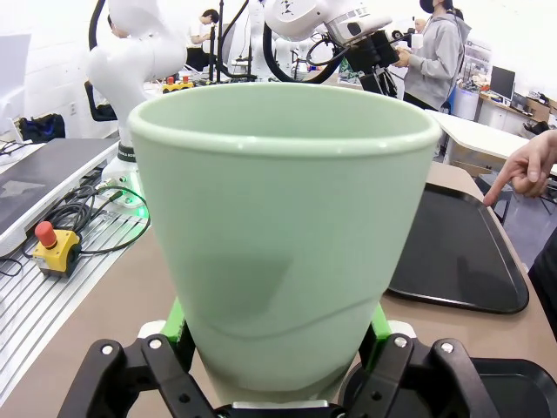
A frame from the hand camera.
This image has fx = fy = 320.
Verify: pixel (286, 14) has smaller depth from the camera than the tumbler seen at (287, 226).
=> No
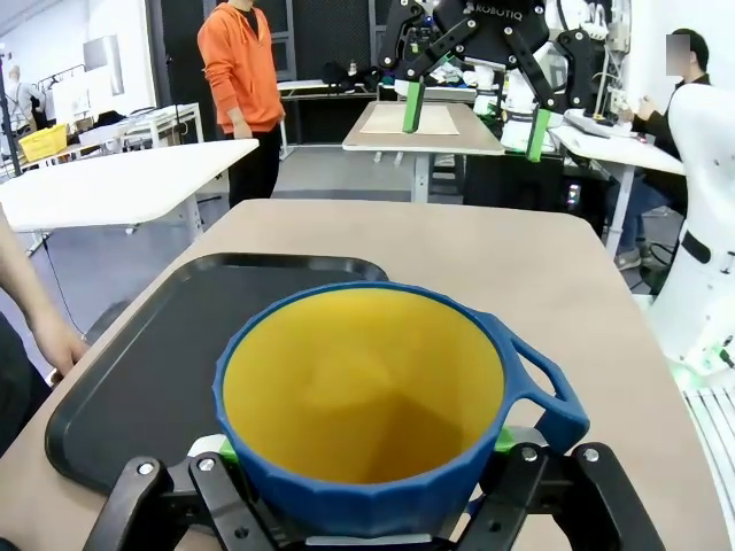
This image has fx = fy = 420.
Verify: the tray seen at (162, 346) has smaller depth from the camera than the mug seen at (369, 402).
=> No
